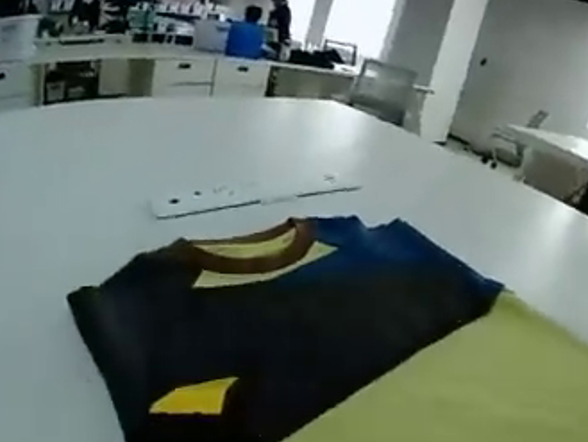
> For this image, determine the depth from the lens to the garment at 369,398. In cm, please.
Estimated at 20.8 cm.
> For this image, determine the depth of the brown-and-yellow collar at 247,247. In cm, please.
Estimated at 34.0 cm.
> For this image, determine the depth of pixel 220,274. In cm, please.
Estimated at 30.3 cm.
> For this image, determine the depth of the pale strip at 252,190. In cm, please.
Estimated at 46.3 cm.
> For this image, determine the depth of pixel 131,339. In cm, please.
Estimated at 22.7 cm.
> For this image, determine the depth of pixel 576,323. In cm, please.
Estimated at 28.4 cm.
